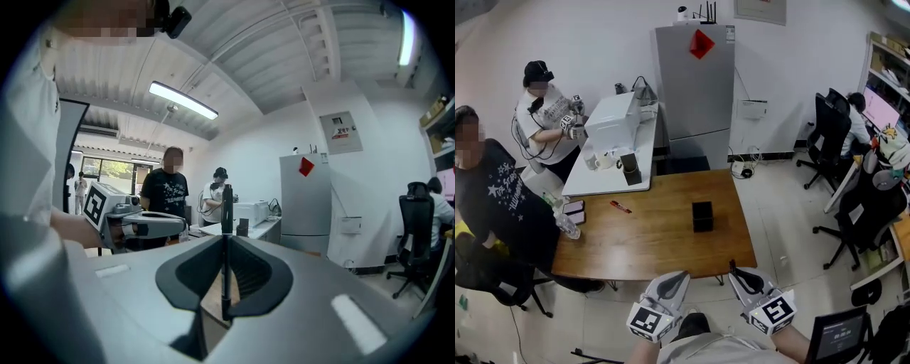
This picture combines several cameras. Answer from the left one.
Input: Roughly how far is the point at (156, 153) from the point at (269, 171) in the actual scene (feet)? Reply in plain English.
Output: I'd say 14.8 feet.
Input: Depth reading at the point at (211, 113) (feet)? Reply in plain English.
Output: The point at (211, 113) sits about 5.5 feet away.
Input: is the point at (259, 265) nearer to camera compared to the point at (291, 133)
Output: Yes.
Input: Judging from the image, how far is the point at (267, 162) from the point at (211, 113) (feet)? Reply in plain English.
Output: Estimated: 4.3 feet.
Input: What distance separates the point at (227, 91) from the camera (feet)? Reply in plain English.
Output: Depth: 5.3 feet.
Input: I'm wondering how far the point at (259, 265) is from the point at (291, 133). I need it in feet. Reply in plain English.
Output: Close to 6.8 feet.
